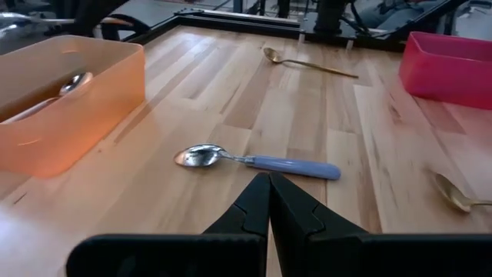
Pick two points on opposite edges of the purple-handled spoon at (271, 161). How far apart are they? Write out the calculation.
Physical span ~ 16.2 cm
Edge pixels: (179, 153), (338, 168)
Span in the image = sqrt((338 - 179)**2 + (168 - 153)**2) = 160 px
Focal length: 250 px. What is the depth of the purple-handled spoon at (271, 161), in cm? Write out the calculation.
Depth = focal length * physical span / span in the image = 250 * 16.2 / 160 = 25.3 cm
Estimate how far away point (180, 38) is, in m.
0.550
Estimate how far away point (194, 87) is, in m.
0.376
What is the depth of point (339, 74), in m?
0.439
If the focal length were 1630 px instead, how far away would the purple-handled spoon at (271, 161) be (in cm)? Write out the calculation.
Depth = focal length * physical span / span in the image = 1630 * 16.2 / 160 = 165.0 cm
